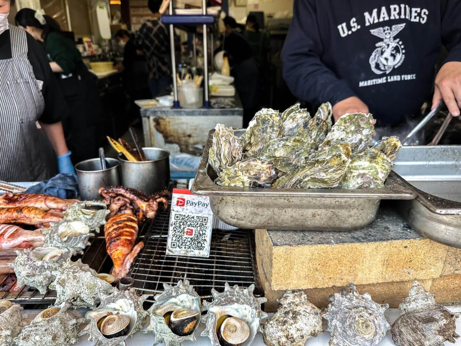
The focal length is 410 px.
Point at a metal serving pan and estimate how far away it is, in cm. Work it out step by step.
Pixel: (294, 202)
Edges: (192, 193), (414, 196)
Apparent size = sqrt((414 - 192)^2 + (196 - 193)^2) = 222 px
True size: about 34.1 cm
Distance = focal length * true size / apparent size = 410 * 34.1 / 222 = 63.0 cm
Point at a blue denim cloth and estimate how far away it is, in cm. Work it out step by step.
Pixel: (57, 186)
Edges: (27, 189), (78, 184)
Apparent size = sqrt((78 - 27)^2 + (189 - 184)^2) = 51 px
True size: about 12.4 cm
Distance = focal length * true size / apparent size = 410 * 12.4 / 51 = 99.7 cm
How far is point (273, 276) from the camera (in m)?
0.662
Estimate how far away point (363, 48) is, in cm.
116.6
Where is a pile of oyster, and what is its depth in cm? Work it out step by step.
Pixel: (302, 151)
Edges: (209, 152), (398, 151)
Apparent size = sqrt((398 - 209)^2 + (152 - 151)^2) = 189 px
True size: about 31.1 cm
Distance = focal length * true size / apparent size = 410 * 31.1 / 189 = 67.5 cm
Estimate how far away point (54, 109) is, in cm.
127.8
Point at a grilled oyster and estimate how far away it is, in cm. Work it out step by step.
Pixel: (318, 171)
Edges: (272, 186), (349, 152)
Apparent size = sqrt((349 - 272)^2 + (186 - 152)^2) = 84 px
True size: about 12.7 cm
Distance = focal length * true size / apparent size = 410 * 12.7 / 84 = 62.0 cm
